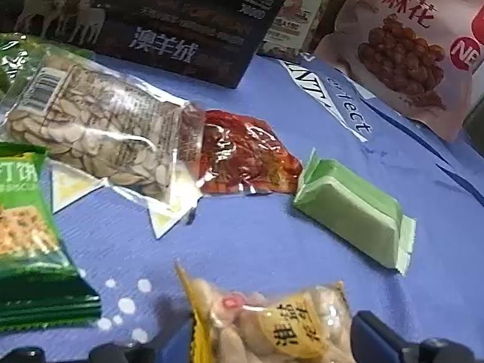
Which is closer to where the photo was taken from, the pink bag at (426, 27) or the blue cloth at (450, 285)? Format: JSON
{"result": "blue cloth"}
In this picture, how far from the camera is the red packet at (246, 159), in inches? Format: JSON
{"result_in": 10.0}
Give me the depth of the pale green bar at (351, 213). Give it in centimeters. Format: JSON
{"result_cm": 26.0}
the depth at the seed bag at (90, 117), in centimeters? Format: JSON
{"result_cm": 19.9}
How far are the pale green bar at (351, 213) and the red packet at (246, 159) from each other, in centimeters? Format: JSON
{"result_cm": 6.9}
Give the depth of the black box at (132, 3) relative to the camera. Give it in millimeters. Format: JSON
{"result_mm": 259}
